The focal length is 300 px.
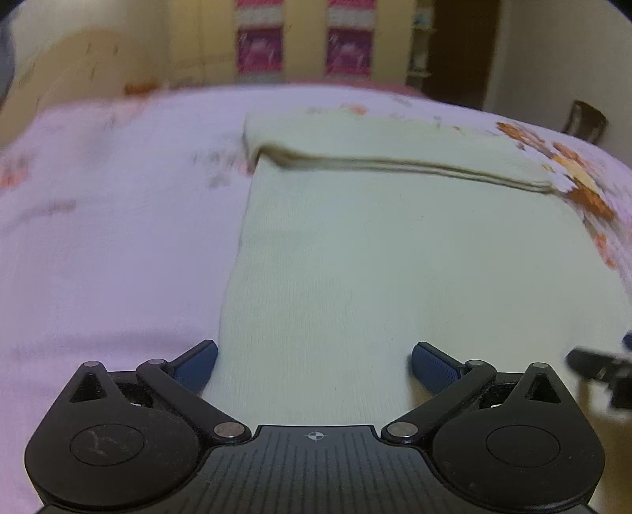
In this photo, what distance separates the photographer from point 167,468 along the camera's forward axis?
44mm

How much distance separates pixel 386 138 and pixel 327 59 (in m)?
2.388

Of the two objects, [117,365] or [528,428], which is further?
[117,365]

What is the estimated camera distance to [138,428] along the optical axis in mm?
54

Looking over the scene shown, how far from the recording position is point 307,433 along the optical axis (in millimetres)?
61

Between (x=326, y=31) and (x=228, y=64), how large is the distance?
88.7 cm

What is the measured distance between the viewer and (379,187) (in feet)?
0.879

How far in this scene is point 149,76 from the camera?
5.086ft

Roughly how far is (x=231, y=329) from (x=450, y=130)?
17.58 inches

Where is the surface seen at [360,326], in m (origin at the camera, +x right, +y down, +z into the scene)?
(0.024, 0.029, 0.165)

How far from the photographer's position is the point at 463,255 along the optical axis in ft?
0.688

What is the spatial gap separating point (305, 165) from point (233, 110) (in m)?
0.248

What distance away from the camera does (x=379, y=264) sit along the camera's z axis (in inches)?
7.84

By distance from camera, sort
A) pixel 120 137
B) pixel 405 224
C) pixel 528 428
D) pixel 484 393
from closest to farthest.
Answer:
pixel 528 428, pixel 484 393, pixel 405 224, pixel 120 137

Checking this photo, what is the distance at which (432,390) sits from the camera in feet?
0.390

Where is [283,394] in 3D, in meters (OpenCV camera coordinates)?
(-0.017, 0.058, 0.136)

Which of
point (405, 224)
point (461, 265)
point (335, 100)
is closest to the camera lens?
point (461, 265)

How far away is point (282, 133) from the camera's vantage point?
33.9cm

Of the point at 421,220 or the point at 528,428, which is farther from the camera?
the point at 421,220

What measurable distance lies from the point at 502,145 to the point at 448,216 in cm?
27.5

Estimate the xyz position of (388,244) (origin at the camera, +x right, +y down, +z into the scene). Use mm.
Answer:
(51, -22, 213)

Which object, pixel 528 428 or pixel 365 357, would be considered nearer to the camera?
pixel 528 428

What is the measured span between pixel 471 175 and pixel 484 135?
197 millimetres
